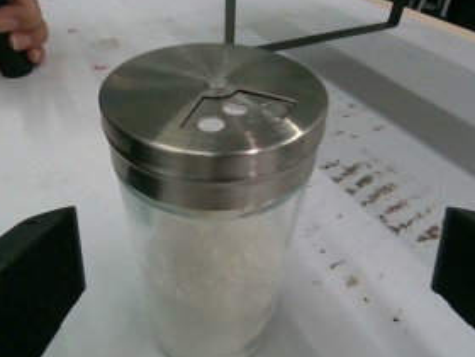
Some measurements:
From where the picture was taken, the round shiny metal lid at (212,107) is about 3 inches away.
